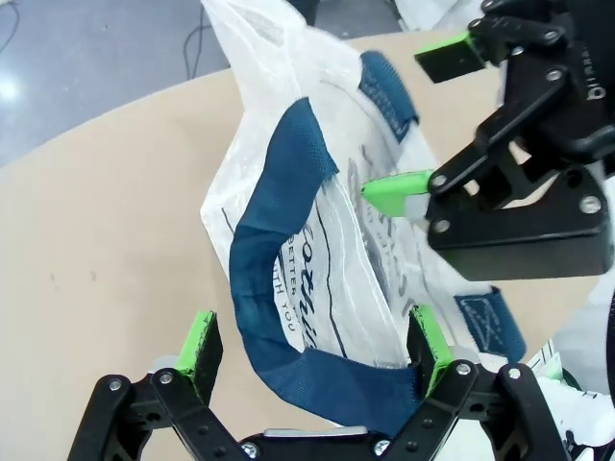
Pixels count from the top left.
- Estimate the distance from the camera to pixel (116, 269).
[1] 0.725 m [2] 0.359 m
- [2] 0.359 m
- In this picture, how far from the camera is pixel (70, 77)?
[1] 1.179 m [2] 0.656 m
- [1] 1.179 m
- How much farther into the scene does pixel (333, 12) lie than pixel (114, 340)?
[1] 0.304 m [2] 0.153 m [3] 1.205 m [4] 0.606 m
- [3] 1.205 m
- What's the distance from my viewpoint to pixel (192, 228)?
[1] 0.386 m [2] 0.603 m [3] 0.943 m
- [1] 0.386 m
- Distance of pixel (125, 352) from the lens?
[1] 0.183 m [2] 0.348 m
- [2] 0.348 m
- From the camera, how far is pixel (175, 298)?
[1] 0.371 m [2] 0.208 m
- [1] 0.371 m
- distance pixel (70, 77) and pixel (175, 298)
[1] 6.727 m [2] 3.103 m [3] 1.432 m [4] 14.580 m
- [3] 1.432 m
